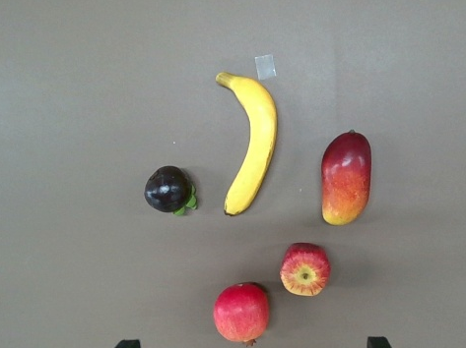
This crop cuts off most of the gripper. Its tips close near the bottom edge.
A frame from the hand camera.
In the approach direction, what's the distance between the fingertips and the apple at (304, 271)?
320 millimetres

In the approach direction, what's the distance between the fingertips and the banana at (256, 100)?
336 millimetres

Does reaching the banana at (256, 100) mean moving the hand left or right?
Left

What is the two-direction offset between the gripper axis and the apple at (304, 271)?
Right by 40 millimetres, down by 54 millimetres

